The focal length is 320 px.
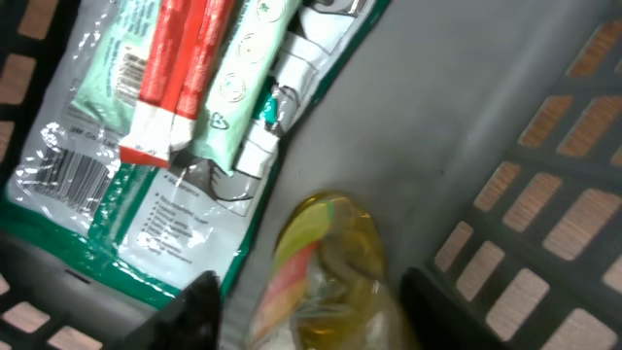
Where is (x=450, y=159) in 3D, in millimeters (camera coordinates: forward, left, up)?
(173, -76, 9)

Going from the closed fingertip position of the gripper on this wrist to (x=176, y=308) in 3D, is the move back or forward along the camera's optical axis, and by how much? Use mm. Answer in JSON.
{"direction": "back", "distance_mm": 26}

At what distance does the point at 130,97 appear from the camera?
144 millimetres

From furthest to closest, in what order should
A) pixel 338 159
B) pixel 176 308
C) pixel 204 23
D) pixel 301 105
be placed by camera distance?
1. pixel 338 159
2. pixel 301 105
3. pixel 204 23
4. pixel 176 308

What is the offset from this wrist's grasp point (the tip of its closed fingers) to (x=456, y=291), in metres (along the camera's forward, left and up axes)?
(0.047, -0.067, -0.019)

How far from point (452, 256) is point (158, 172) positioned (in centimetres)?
15.9

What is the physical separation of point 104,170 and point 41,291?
95 millimetres

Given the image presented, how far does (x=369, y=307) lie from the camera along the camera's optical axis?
0.077 metres

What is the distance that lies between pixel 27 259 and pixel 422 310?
0.236 m

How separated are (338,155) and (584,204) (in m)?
0.106

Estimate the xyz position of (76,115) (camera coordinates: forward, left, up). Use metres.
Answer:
(0.163, 0.123, 0.032)

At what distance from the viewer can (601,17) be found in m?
0.146

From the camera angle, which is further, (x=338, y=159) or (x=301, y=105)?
(x=338, y=159)

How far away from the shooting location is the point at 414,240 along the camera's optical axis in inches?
7.05

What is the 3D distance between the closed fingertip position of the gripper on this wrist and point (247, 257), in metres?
0.104

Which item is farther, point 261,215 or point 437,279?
point 261,215

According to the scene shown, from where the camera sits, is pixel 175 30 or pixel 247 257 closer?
pixel 175 30

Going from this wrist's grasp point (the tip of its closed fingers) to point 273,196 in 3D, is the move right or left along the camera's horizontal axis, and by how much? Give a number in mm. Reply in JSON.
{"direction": "left", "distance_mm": 21}

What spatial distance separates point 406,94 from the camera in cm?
16.7

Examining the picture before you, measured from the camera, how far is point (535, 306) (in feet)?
0.351

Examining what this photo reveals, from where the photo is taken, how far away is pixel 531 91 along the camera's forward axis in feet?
0.530

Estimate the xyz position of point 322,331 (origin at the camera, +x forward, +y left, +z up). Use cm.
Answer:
(6.9, -0.2, -3.4)

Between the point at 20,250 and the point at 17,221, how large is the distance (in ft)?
0.095

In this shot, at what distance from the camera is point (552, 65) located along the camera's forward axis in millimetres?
156

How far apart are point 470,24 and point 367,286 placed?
146 millimetres

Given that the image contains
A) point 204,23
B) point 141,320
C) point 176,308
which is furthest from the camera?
point 141,320

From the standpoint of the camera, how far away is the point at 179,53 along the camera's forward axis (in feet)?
0.433
